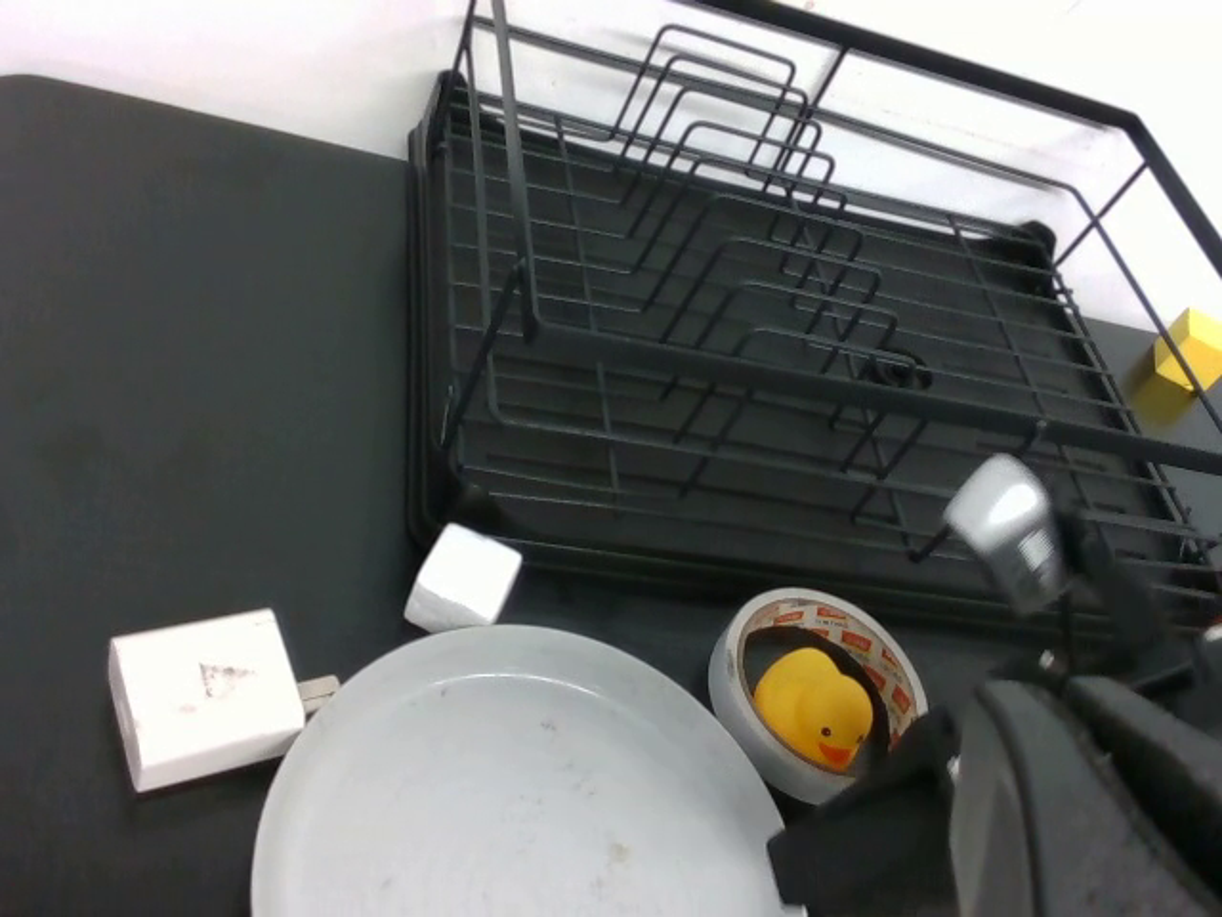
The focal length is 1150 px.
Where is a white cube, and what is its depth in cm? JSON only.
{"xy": [463, 579], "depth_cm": 44.3}
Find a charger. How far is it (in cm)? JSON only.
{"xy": [201, 698], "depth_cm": 38.4}
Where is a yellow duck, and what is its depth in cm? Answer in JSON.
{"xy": [820, 705], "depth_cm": 47.0}
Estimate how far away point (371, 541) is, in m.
0.484
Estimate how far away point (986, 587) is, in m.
0.571
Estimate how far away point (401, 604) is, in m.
0.467
